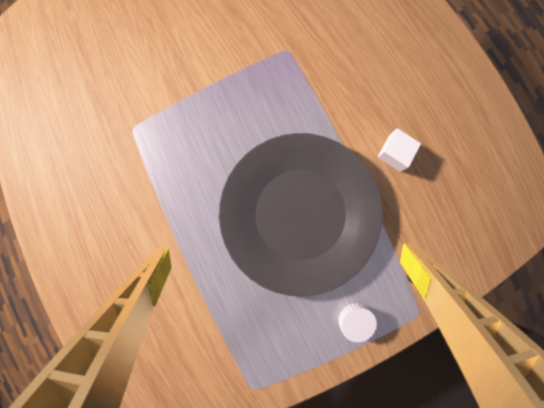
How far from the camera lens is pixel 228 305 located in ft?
1.287

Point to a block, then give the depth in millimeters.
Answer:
(399, 150), 358 millimeters

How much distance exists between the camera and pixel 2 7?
1463mm

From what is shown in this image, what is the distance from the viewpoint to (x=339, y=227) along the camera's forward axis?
385 millimetres

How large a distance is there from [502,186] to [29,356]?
1956 mm

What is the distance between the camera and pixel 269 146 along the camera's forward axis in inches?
15.06

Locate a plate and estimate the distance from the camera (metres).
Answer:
(300, 214), 0.390 metres

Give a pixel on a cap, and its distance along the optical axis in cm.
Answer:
(357, 323), 35.5 cm

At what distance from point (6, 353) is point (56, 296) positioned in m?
1.568

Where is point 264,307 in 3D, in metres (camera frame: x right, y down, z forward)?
(-0.009, 0.123, 0.389)

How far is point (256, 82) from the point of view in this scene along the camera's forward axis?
40.8cm

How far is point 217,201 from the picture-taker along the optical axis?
0.401m

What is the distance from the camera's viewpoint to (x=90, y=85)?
428mm

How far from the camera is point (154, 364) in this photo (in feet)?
1.293

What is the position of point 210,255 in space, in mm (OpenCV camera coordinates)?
(-73, 61, 398)

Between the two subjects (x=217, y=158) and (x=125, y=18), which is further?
(x=125, y=18)

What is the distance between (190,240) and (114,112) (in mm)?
208

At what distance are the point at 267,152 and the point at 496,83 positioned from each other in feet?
1.124
